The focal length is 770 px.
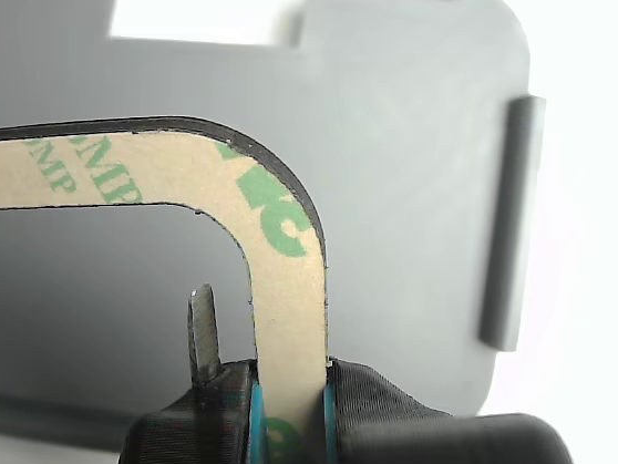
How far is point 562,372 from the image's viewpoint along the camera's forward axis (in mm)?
295

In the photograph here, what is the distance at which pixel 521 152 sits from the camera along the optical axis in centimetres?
25.9

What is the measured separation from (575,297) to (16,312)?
0.22m

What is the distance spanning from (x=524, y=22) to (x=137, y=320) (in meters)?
0.19

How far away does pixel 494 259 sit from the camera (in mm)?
268

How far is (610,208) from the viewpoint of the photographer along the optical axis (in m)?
0.30

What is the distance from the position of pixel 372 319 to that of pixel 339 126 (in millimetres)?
69

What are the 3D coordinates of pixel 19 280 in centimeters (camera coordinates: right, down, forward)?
(-11.0, 1.8, 26.9)

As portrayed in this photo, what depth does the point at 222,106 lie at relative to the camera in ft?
0.87

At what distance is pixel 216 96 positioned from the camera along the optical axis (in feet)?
0.87

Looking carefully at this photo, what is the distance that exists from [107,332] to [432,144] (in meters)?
0.14

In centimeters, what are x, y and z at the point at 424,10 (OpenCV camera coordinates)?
(4.2, -8.1, 26.7)

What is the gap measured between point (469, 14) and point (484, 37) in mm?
10

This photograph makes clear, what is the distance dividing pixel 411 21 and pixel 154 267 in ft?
0.42

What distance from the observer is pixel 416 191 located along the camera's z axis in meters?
0.27

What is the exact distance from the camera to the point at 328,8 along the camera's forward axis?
0.872ft

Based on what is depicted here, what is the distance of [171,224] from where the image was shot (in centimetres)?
27.0

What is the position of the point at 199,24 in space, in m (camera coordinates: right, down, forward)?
(-0.040, -0.075, 0.265)
